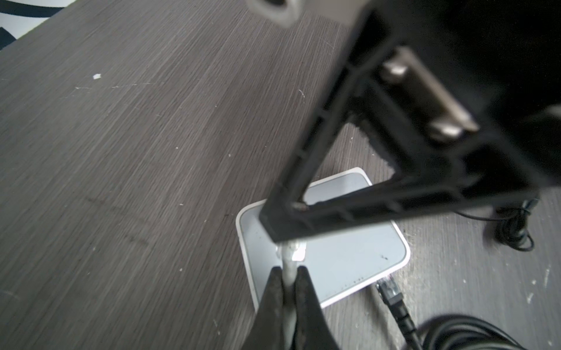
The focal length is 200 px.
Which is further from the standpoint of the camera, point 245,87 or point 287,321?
point 245,87

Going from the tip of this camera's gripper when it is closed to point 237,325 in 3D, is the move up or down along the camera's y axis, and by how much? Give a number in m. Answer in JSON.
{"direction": "down", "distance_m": 0.045}

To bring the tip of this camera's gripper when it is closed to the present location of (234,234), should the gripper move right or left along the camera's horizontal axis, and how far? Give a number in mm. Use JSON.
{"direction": "left", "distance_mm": 40}

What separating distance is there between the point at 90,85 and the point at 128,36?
0.250ft

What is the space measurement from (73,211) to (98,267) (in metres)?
0.048

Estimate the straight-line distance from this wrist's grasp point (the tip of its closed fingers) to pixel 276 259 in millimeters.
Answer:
29

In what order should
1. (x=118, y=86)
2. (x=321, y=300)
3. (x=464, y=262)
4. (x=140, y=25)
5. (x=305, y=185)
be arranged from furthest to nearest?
(x=140, y=25), (x=118, y=86), (x=464, y=262), (x=321, y=300), (x=305, y=185)

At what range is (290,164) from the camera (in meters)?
0.069

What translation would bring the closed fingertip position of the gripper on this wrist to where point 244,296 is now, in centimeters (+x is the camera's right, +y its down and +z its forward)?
(-2.8, 3.2, 3.9)

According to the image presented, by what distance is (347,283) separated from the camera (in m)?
0.119

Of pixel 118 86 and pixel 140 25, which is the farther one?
pixel 140 25

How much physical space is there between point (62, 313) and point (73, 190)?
0.079m

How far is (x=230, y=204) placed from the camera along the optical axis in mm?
158

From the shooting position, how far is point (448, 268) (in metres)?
0.153

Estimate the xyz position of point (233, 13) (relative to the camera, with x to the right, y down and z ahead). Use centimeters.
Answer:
(-7.4, -19.5, 26.6)

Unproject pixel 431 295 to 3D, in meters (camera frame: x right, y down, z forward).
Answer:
(0.106, 0.088, 0.144)

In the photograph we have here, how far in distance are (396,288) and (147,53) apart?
313 millimetres

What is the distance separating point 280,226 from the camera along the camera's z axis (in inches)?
2.88

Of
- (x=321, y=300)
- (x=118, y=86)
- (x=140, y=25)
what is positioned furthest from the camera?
(x=140, y=25)

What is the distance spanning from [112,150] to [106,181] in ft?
0.088

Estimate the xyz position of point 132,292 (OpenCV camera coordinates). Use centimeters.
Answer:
(-10.2, 7.7, 12.9)

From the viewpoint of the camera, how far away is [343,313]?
13.4 centimetres

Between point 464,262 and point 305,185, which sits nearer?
point 305,185

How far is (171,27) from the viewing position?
0.243 metres

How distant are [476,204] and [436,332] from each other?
0.139m

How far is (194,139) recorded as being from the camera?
181 millimetres

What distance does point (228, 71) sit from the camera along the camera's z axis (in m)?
0.220
